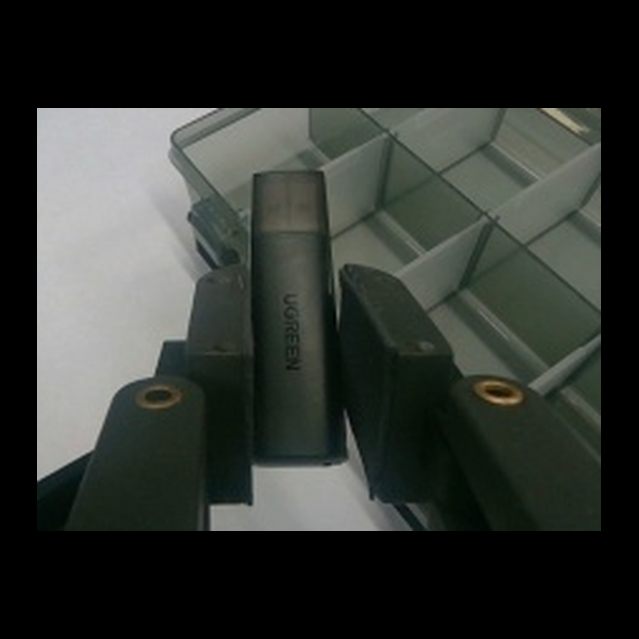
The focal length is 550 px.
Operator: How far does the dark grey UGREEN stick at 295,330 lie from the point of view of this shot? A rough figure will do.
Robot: 10cm
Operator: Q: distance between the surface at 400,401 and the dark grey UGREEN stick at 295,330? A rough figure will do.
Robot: 3cm
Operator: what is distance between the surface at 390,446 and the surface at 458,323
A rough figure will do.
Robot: 13cm
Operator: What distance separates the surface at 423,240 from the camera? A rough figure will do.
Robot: 22cm
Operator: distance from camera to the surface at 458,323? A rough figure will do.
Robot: 20cm
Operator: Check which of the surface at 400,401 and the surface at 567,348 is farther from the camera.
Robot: The surface at 567,348
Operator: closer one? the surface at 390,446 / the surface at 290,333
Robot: The surface at 390,446
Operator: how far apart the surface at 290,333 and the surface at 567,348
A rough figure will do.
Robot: 11cm
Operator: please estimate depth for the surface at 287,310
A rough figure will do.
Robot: 11cm
